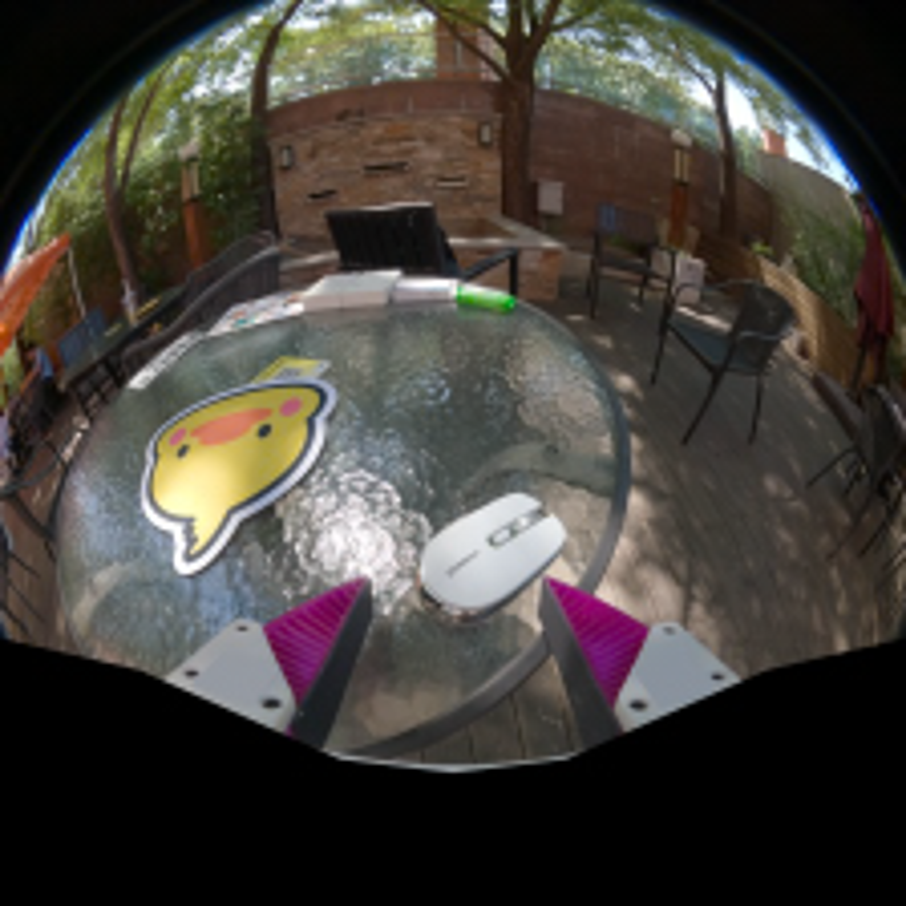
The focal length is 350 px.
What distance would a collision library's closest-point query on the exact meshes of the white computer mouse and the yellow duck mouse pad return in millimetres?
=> 134 mm
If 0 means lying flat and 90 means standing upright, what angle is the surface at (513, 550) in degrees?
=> 10 deg
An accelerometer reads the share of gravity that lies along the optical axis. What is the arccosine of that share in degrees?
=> 46 deg
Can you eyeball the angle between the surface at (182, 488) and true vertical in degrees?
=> 90 deg
